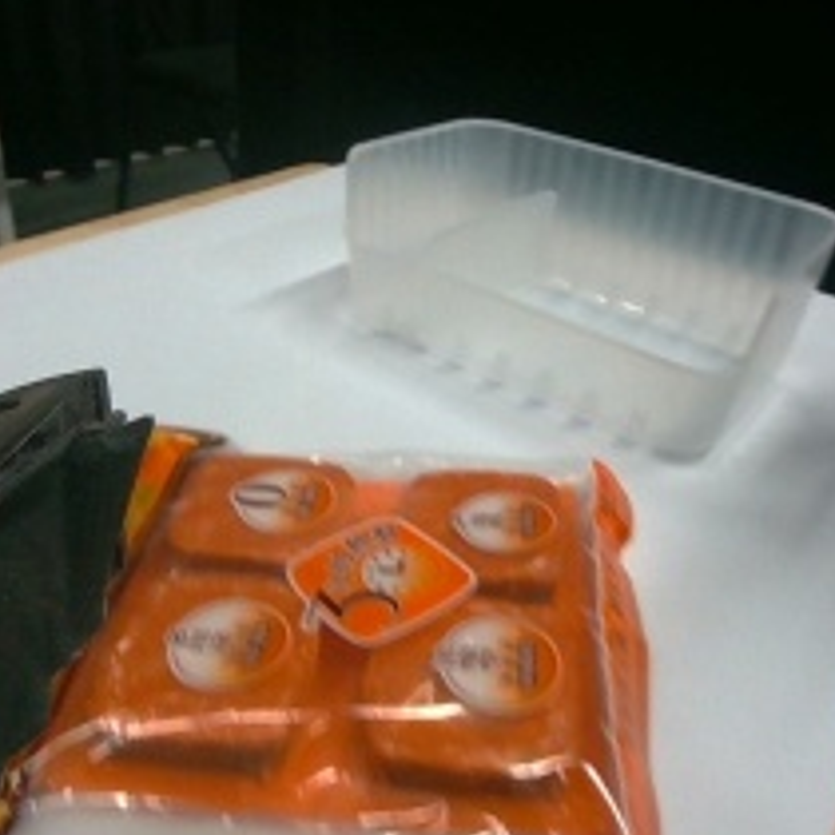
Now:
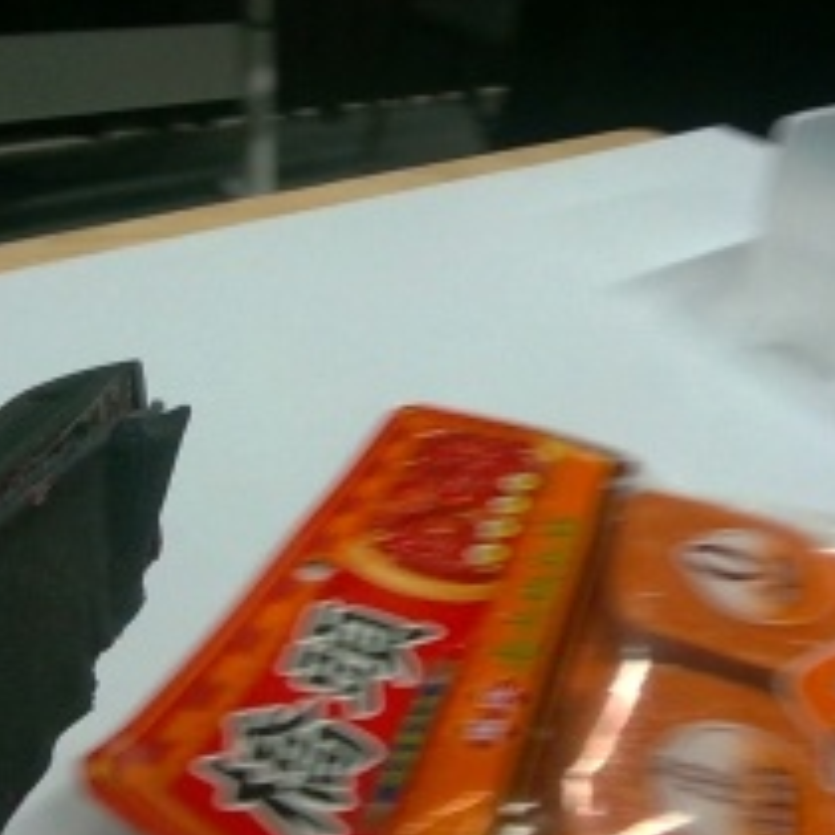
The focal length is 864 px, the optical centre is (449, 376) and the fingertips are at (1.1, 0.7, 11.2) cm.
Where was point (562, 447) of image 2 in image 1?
[164, 435]
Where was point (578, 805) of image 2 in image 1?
[109, 671]
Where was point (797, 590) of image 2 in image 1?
[314, 505]
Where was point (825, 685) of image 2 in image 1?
[315, 564]
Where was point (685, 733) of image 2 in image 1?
[199, 612]
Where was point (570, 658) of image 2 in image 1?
[134, 579]
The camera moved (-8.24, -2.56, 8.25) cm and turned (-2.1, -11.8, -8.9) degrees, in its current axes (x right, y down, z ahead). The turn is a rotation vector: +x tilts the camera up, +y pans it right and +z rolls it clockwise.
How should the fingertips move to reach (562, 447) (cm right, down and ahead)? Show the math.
Match in image 1: (164, 435)
Lens distortion: small
Without the rotation = (164, 435) rotated by (2.1, 11.8, 8.9) degrees = (348, 372)
Disparity in x = 348 - 562 = -214 px
Pixels from centre = 348 - 449 = -101 px
Depth = (focal length · move right - pixels from centre · move ahead) / disparity = (864 · (-8.24) - (-101) · 8.25) / (-214) = (-7119.36 - (-833.25)) / (-214) = -6286.11 / (-214) = 29.4 cm
Right of the camera = (x - centre x) · depth / focal length = (562 - 449) · 29.4 / 864 = 3.8 cm
Down from the camera = (y - centre y) · depth / focal length = (447 - 376) · 29.4 / 864 = 2.4 cm
From the fingertips = (right, down, depth) - fingertips = (3.8, 2.4, 29.4) - (1.1, 0.7, 11.2) = (2.7, 1.7, 18.2) cm
If I closed now, would that point be between the fingertips? no
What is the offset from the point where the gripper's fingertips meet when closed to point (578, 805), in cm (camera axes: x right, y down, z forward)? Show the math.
Match in image 1: (109, 671)
Lens distortion: small
Without the rotation = (109, 671) rotated by (2.1, 11.8, 8.9) degrees = (268, 581)
Disparity in x = 268 - 578 = -310 px
Pixels from centre = 268 - 449 = -181 px
Depth = (focal length · move right - pixels from centre · move ahead) / disparity = (864 · (-8.24) - (-181) · 8.25) / (-310) = (-7119.36 - (-1493.25)) / (-310) = -5626.11 / (-310) = 18.1 cm
Right of the camera = (x - centre x) · depth / focal length = (578 - 449) · 18.1 / 864 = 2.7 cm
Down from the camera = (y - centre y) · depth / focal length = (805 - 376) · 18.1 / 864 = 9.0 cm
From the fingertips = (right, down, depth) - fingertips = (2.7, 9.0, 18.1) - (1.1, 0.7, 11.2) = (1.6, 8.3, 6.9) cm
If I closed now, would that point be between the fingertips? no
